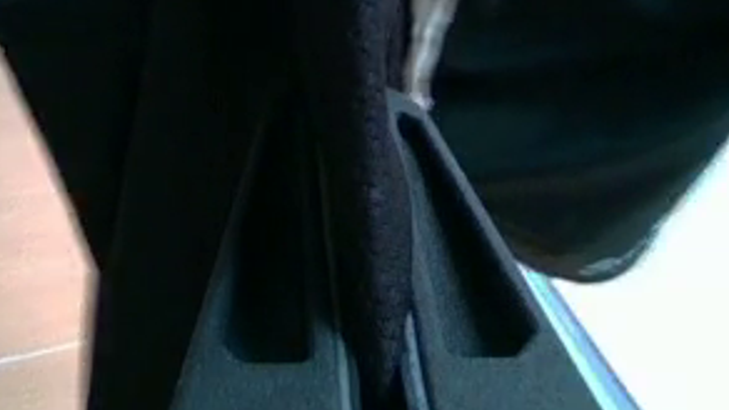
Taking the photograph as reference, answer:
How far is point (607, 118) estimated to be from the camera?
0.530 metres

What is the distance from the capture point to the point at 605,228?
58.3cm

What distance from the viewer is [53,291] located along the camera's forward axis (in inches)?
51.06

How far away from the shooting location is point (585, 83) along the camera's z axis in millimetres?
526

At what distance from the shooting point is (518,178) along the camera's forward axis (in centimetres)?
56.1

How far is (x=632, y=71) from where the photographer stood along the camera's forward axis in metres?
0.513

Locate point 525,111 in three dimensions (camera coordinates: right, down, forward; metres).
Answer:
(0.104, -0.063, 0.548)

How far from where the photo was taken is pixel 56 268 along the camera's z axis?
4.349ft

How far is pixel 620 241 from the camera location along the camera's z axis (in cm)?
59.3

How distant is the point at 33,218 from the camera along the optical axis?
1377 millimetres
